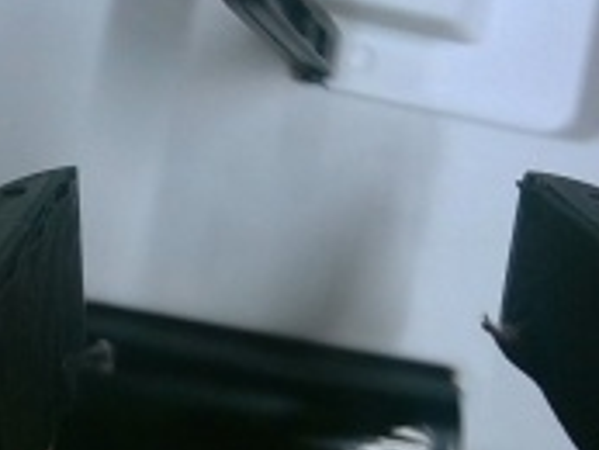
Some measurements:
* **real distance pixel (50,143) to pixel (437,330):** 74 mm
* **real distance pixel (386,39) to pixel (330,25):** 14 mm
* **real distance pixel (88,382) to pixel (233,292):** 28 mm
